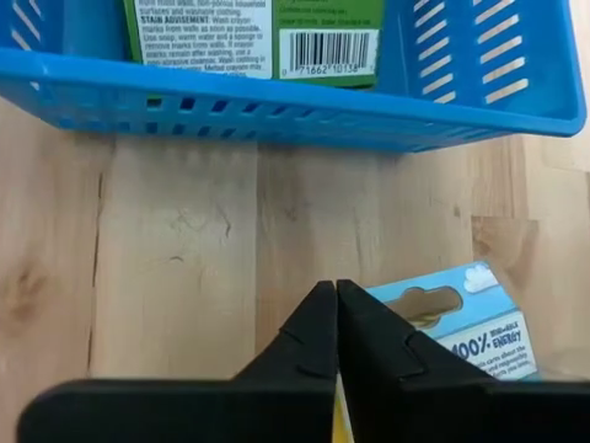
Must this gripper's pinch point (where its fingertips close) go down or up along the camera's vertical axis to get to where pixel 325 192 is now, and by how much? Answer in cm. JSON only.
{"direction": "up", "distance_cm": 3.0}

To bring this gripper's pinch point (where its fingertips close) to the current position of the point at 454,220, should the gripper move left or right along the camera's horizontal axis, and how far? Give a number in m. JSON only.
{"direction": "right", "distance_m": 0.051}

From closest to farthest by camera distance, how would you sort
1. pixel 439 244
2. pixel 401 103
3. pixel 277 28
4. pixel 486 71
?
1. pixel 401 103
2. pixel 277 28
3. pixel 486 71
4. pixel 439 244

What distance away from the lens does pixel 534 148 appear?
0.18 metres

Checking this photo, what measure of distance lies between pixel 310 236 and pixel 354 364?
0.193ft

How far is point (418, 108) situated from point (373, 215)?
6.3 cm

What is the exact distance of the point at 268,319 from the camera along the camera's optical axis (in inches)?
4.94

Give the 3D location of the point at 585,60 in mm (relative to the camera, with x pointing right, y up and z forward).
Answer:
(148, 81, 199)

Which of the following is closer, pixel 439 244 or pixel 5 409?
pixel 5 409

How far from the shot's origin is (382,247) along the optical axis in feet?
0.47

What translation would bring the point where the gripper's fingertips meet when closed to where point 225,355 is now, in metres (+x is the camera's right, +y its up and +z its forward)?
(-0.032, -0.020, 0.010)

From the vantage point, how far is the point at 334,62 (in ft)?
0.38

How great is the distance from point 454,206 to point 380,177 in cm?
3.5

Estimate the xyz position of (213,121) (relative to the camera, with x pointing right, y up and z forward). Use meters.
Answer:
(-0.021, 0.026, 0.102)

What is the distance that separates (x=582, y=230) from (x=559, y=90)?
102 mm

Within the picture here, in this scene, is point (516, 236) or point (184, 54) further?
point (516, 236)

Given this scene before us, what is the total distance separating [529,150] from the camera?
0.578 feet

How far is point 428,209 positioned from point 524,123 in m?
0.06

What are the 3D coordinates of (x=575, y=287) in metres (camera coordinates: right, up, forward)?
(0.125, -0.029, 0.174)

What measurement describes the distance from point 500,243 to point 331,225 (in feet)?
0.25

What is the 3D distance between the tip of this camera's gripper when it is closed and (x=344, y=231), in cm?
3.5

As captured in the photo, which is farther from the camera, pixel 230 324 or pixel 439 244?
pixel 439 244

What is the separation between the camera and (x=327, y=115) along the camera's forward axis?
0.10m

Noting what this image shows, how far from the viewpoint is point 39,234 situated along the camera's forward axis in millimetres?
107

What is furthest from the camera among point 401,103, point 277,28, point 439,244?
point 439,244

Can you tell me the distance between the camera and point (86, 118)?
0.10 m

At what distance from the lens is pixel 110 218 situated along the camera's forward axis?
0.11m
